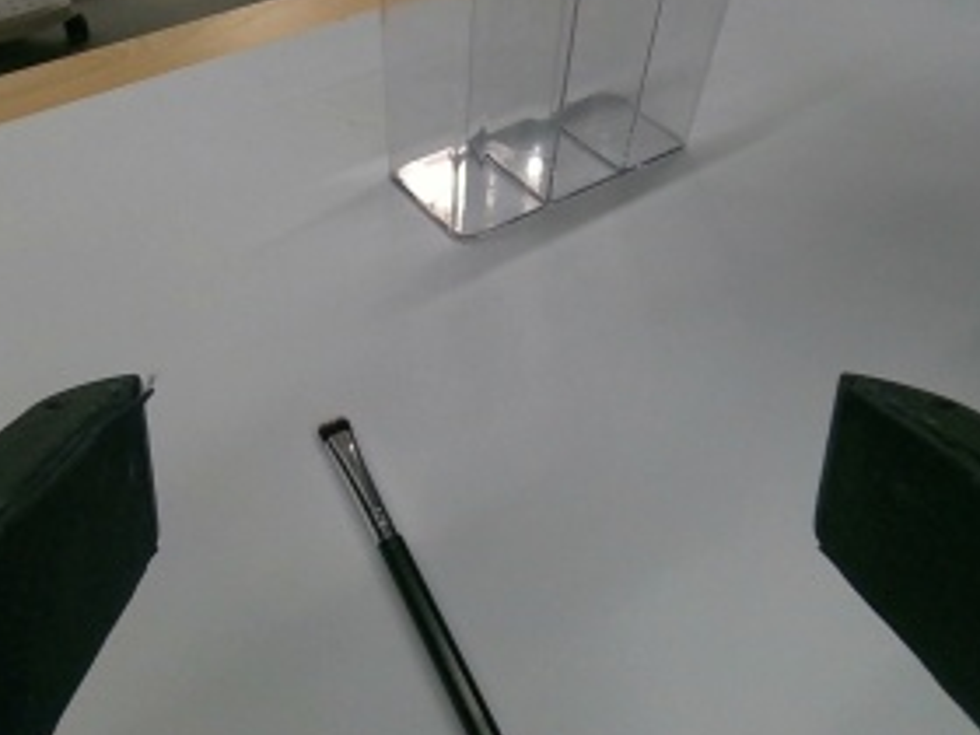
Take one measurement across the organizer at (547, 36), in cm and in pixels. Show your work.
Actual size ≈ 13.1 cm
Edges: (386, 91), (698, 91)
Size in the image = 698 − 386 = 312 px
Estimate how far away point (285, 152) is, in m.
0.345
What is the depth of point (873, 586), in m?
0.085
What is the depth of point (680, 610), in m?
0.199
